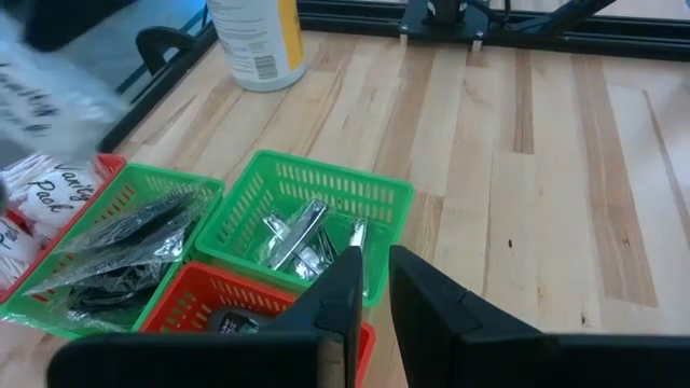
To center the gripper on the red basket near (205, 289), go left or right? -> Left
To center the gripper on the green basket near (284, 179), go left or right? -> Left
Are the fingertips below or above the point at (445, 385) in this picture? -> Above
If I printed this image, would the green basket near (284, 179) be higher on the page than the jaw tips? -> Yes
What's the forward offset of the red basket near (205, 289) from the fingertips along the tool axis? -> 136mm
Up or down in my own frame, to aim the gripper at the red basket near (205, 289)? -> Down
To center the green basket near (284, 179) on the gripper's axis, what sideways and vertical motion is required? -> Left: 73mm, then down: 45mm
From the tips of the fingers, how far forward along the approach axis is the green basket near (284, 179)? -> 231mm
